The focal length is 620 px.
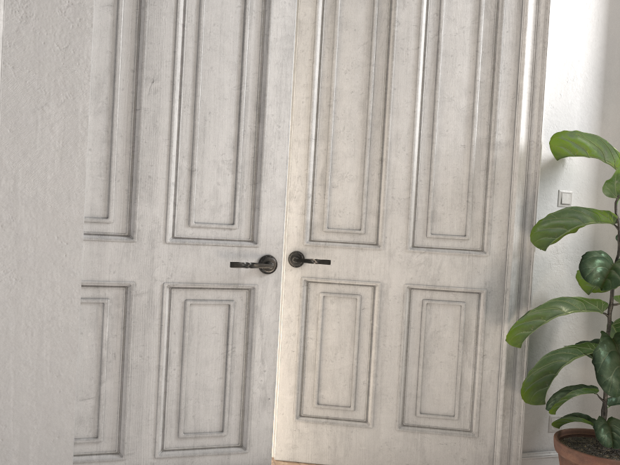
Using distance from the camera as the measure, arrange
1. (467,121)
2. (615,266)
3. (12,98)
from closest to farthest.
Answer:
(12,98) < (615,266) < (467,121)

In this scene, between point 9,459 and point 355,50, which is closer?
point 9,459

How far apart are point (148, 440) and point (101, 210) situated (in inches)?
36.4

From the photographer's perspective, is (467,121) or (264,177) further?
(467,121)

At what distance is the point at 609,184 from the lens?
2616 millimetres

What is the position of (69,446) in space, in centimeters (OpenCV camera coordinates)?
(-91, 81, 234)

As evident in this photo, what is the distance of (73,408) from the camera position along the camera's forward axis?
7.68 feet

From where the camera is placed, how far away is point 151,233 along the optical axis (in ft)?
7.95

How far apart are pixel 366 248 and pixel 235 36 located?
1127 millimetres

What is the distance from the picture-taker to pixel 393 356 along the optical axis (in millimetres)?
2963

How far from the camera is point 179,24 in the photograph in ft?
7.95

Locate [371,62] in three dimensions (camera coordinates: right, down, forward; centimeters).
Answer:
(29, -81, 296)

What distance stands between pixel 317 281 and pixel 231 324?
1.96 ft

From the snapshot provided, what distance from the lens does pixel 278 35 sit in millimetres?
2548

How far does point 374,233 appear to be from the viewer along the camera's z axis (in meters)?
2.98

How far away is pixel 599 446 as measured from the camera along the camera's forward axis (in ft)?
8.75

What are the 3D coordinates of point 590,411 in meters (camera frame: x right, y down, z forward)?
(1.38, 0.88, 3.07)

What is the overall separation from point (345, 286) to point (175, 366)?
917 mm

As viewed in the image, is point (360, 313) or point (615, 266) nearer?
point (615, 266)

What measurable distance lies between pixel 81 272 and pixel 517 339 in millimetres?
1819

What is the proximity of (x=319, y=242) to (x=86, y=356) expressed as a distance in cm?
118

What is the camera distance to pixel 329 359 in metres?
3.01

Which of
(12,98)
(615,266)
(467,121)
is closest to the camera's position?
(12,98)
